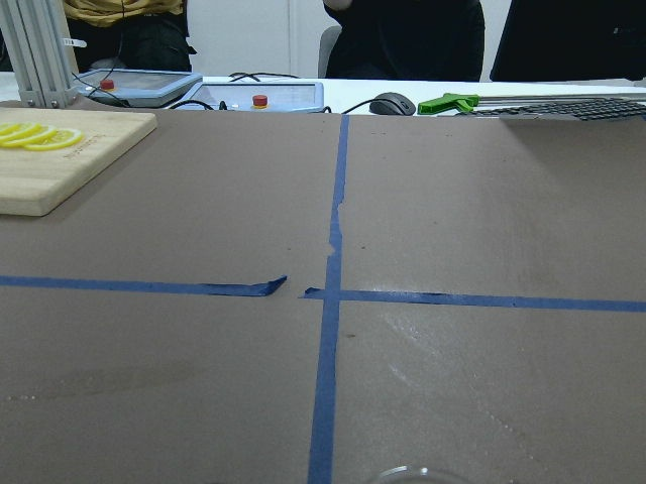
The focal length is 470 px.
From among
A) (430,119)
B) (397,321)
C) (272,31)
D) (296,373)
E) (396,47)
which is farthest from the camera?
(272,31)

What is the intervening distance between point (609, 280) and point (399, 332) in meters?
0.160

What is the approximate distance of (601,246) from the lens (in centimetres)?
35.3

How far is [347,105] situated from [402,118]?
1.475 ft

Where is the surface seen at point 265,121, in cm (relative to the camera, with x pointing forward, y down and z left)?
(60.5, -15.4, 7.5)

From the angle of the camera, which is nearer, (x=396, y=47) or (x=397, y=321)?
(x=397, y=321)

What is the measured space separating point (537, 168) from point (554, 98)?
71.9 centimetres

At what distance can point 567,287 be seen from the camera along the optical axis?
30.8 centimetres

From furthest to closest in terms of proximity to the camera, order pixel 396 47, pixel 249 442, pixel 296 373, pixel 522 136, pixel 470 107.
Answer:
1. pixel 396 47
2. pixel 470 107
3. pixel 522 136
4. pixel 296 373
5. pixel 249 442

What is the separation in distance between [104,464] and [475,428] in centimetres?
16.4

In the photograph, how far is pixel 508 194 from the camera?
0.429 meters

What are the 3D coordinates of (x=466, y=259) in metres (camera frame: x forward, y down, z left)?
(0.336, 0.014, -0.103)

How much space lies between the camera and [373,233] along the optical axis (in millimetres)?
366

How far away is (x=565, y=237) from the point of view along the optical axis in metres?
0.364

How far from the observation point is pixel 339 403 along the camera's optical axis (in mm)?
225

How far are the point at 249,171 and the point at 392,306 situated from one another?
238mm

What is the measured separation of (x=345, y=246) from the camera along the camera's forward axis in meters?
0.348

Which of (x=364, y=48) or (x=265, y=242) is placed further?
(x=364, y=48)

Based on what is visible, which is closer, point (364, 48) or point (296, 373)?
point (296, 373)

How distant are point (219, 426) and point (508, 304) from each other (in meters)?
0.187

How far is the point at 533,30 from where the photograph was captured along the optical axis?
2.069ft

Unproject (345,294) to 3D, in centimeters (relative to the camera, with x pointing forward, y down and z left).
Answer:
(29.8, 3.5, -1.4)

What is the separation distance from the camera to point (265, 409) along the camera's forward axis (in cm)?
22.1
